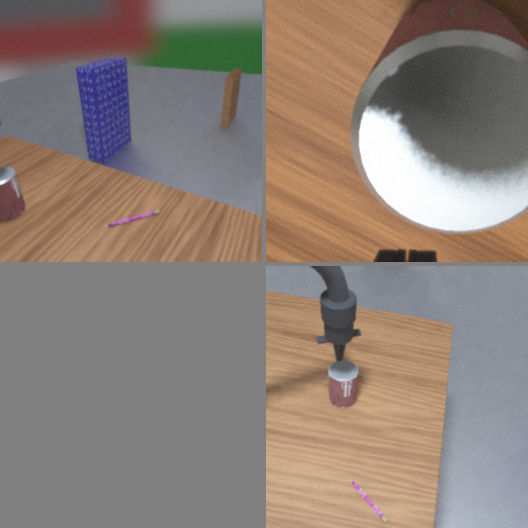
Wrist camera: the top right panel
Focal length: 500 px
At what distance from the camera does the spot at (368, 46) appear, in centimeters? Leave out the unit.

26.7

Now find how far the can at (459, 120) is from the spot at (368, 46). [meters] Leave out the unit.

0.119

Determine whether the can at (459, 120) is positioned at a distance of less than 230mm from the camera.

Yes.

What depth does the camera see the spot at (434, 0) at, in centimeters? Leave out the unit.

24.2

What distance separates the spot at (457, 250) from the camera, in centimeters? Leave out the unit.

30.7

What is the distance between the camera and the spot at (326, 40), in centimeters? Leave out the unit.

26.8

